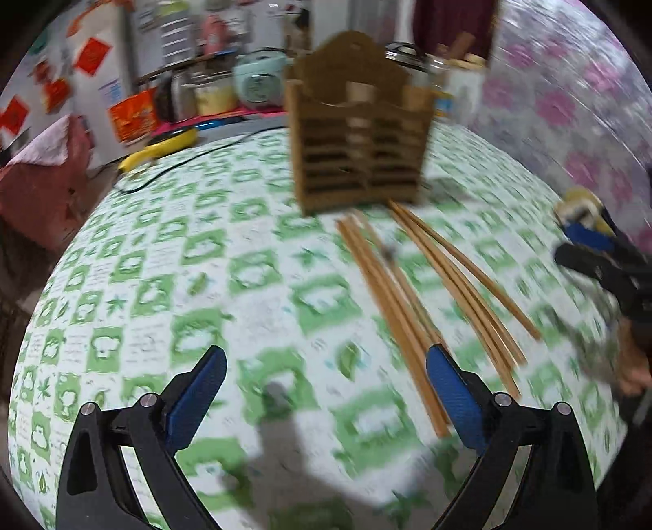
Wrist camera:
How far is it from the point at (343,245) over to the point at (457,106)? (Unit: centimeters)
92.9 cm.

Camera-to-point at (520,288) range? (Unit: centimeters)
19.1 cm.

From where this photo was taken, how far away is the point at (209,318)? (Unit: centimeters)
16.6 cm.

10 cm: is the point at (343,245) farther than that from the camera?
Yes.

